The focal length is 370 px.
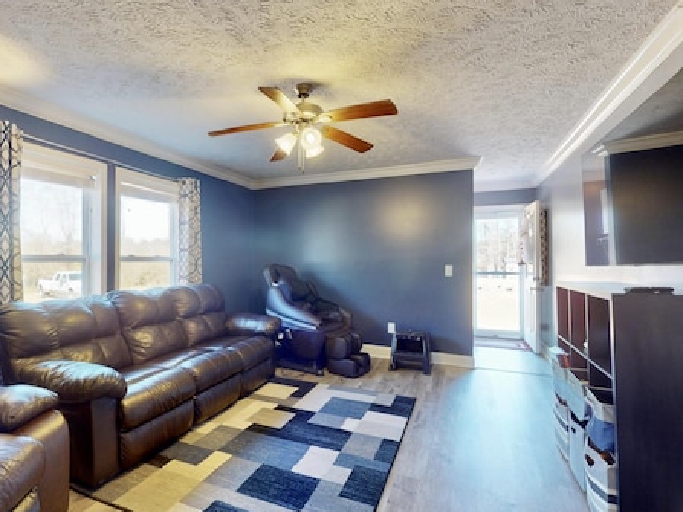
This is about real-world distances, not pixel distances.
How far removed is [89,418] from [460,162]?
4239mm

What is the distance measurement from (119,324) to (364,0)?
8.85 feet

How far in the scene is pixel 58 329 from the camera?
2192 millimetres

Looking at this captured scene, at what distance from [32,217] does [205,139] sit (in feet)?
5.22

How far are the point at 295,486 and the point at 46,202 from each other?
2.79 meters

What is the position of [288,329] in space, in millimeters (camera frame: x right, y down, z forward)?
(-637, 825, 4093)

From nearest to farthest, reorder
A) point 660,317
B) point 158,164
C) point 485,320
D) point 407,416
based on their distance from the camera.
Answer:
1. point 660,317
2. point 407,416
3. point 158,164
4. point 485,320

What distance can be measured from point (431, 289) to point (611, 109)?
245cm

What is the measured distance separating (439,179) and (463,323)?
1.72 m

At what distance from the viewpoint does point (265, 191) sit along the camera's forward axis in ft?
17.4

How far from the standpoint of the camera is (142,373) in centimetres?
235

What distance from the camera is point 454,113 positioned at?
303 cm

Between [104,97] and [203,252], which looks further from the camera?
[203,252]

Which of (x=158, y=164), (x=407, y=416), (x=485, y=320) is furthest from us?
(x=485, y=320)

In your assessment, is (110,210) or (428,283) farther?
(428,283)

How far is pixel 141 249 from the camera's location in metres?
3.59

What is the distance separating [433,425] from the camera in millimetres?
2876

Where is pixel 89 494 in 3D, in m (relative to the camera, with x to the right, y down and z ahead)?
(-1.35, 1.27, 1.78)

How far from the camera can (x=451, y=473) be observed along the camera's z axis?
2.25 metres

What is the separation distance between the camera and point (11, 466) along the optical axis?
1223 millimetres

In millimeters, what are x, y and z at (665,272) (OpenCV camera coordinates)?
(1669, 88, 2199)

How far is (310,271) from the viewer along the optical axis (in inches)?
200

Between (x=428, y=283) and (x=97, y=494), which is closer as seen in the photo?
(x=97, y=494)
